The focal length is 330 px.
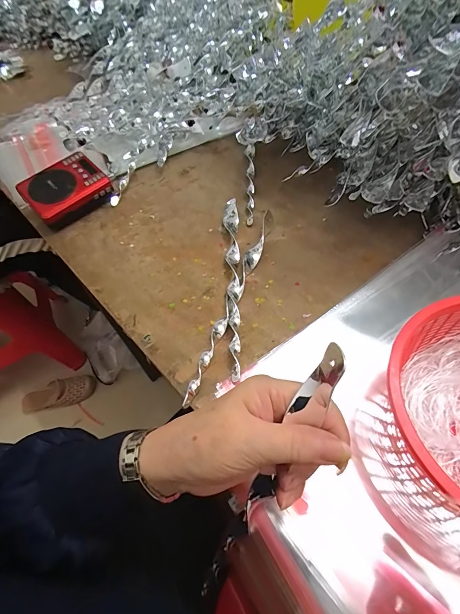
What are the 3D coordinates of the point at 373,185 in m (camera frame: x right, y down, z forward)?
(0.178, -0.151, 0.409)

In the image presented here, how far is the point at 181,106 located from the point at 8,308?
44.24 inches

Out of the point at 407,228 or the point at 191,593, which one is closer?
the point at 191,593

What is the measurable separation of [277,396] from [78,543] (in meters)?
0.195

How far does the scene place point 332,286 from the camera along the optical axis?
406mm

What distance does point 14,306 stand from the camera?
1317mm

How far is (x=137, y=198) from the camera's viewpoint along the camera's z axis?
54.2 centimetres

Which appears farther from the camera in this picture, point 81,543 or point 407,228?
point 407,228

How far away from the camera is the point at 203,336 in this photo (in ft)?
1.248

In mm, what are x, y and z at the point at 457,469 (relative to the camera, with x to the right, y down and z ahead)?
(184, 131, 266)

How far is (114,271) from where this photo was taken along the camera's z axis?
452 mm

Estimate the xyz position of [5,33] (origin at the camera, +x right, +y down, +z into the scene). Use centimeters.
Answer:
(-70.8, -86.1, 103.6)

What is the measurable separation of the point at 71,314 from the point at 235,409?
1.423m

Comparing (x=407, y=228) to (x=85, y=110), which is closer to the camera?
(x=407, y=228)

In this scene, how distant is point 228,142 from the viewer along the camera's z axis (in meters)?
0.634

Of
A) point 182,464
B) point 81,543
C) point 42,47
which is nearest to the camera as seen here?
point 182,464

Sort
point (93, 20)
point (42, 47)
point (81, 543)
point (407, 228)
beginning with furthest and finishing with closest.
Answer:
1. point (42, 47)
2. point (93, 20)
3. point (407, 228)
4. point (81, 543)

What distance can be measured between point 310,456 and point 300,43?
0.547m

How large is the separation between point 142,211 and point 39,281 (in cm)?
99.2

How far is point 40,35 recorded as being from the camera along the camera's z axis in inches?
39.40

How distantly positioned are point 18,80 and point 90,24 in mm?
243

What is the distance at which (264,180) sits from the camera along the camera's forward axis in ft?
1.827

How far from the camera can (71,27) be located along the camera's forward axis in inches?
34.18
